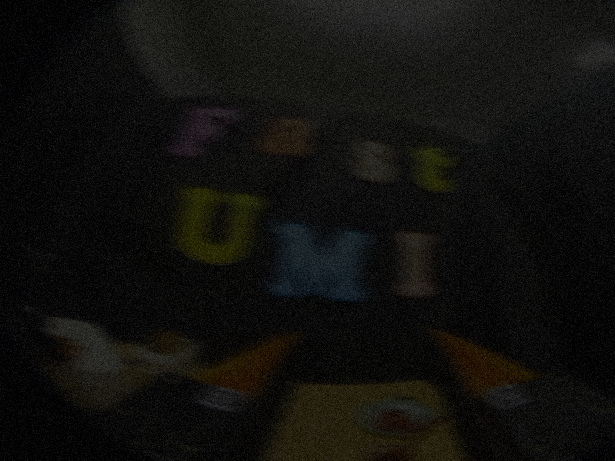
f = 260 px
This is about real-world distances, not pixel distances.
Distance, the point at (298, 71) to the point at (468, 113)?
Around 6.2 feet.
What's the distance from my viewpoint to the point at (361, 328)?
Close to 2.8 feet.
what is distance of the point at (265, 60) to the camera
Roughly 6.6 feet from the viewpoint.
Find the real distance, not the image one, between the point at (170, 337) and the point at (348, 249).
It's about 2.4 feet.
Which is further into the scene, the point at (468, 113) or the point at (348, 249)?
the point at (468, 113)
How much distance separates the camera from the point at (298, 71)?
Maybe 7.0 feet.
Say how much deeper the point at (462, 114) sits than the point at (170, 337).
Around 5.0 feet deeper.
